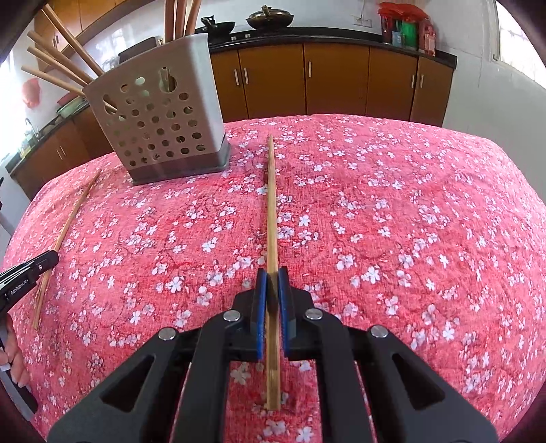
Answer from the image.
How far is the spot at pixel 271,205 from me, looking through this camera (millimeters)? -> The range from the camera to the spot at pixel 271,205 is 163 millimeters.
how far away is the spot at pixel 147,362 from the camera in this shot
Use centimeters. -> In this image, the depth of the spot at pixel 147,362 is roughly 4.7 centimeters.
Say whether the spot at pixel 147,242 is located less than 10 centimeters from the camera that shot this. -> No
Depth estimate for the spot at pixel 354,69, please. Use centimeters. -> The range from the camera to the spot at pixel 354,69 is 97.7 centimeters.
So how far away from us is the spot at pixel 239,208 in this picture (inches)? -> From the viewpoint of this photo, the spot at pixel 239,208 is 6.8 inches away.
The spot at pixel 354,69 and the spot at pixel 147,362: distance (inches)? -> The distance of the spot at pixel 354,69 from the spot at pixel 147,362 is about 57.4 inches.
